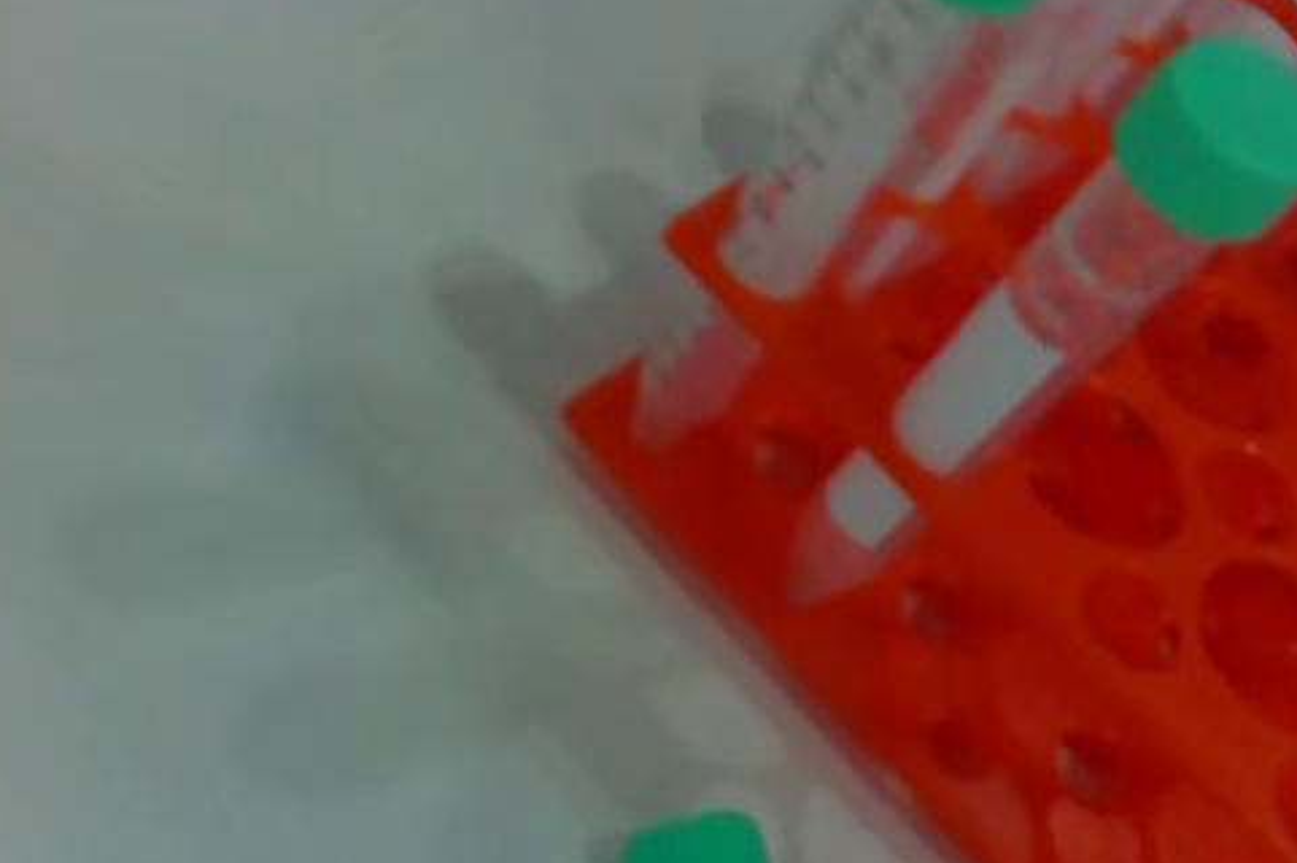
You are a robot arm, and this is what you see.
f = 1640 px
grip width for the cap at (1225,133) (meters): 0.021
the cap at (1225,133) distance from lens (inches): 6.8
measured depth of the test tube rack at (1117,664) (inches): 8.5
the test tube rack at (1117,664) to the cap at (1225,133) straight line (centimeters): 7.0
